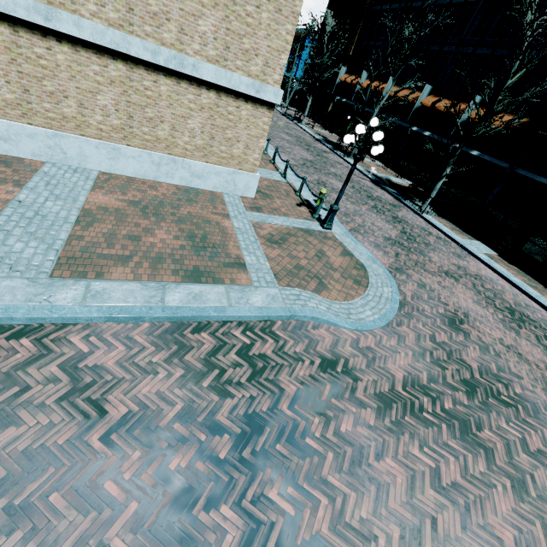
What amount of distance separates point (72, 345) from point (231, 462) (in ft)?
9.37

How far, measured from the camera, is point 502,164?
17.8 m

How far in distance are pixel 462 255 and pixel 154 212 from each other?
525 inches

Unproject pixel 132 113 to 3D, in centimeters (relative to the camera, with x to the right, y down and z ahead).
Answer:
(-398, -451, 769)

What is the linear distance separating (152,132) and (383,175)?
62.1 feet

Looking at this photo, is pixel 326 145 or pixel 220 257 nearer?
pixel 220 257

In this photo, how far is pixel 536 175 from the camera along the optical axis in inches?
639

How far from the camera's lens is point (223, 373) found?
4461 mm

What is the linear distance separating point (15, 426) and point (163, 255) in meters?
3.72

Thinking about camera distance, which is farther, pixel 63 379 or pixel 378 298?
pixel 378 298

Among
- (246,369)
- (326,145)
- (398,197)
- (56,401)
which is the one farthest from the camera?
(326,145)

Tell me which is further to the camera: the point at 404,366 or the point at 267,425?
the point at 404,366

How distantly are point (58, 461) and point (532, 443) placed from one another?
7.78m

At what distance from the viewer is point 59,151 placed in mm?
7707

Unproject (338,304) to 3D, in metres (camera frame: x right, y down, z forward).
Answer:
(1.62, 0.77, 6.79)

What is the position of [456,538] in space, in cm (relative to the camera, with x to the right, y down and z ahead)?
(242, 351, 362)

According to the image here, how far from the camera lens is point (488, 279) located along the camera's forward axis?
11.4 metres

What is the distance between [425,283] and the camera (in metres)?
9.30

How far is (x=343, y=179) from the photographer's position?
17.3 m

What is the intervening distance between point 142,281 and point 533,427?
8421 mm

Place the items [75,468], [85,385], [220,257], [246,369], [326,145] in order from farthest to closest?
1. [326,145]
2. [220,257]
3. [246,369]
4. [85,385]
5. [75,468]

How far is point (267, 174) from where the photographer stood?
12922 millimetres

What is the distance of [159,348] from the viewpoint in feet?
14.6
